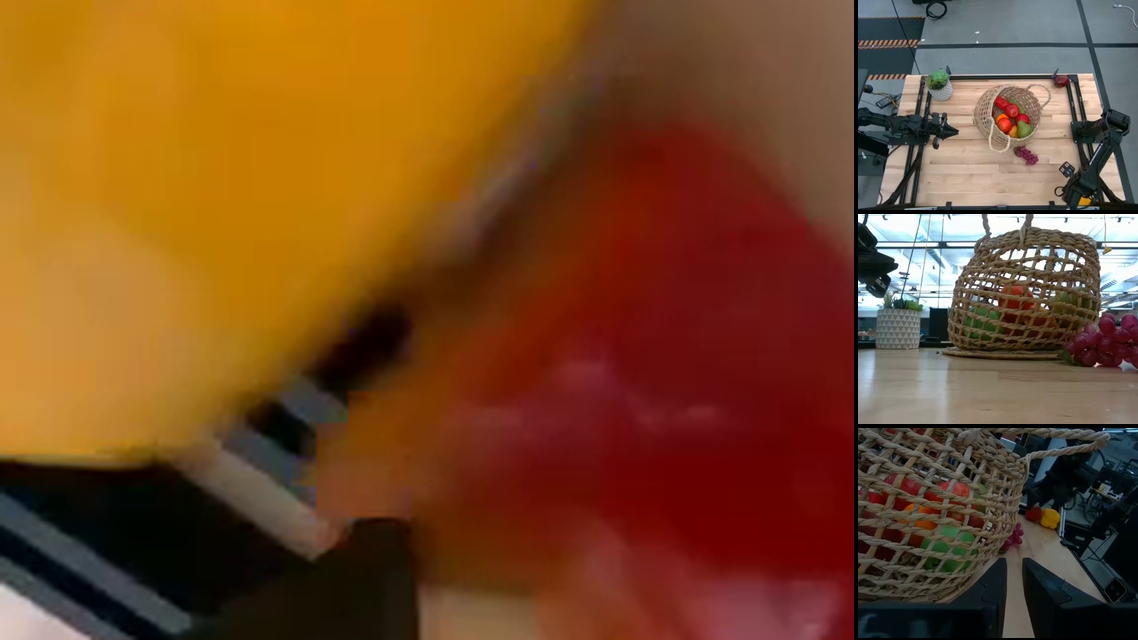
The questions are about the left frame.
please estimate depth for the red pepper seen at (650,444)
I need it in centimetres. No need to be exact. 12 centimeters.
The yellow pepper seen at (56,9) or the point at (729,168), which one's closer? The yellow pepper seen at (56,9).
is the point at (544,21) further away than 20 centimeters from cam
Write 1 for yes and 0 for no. 0
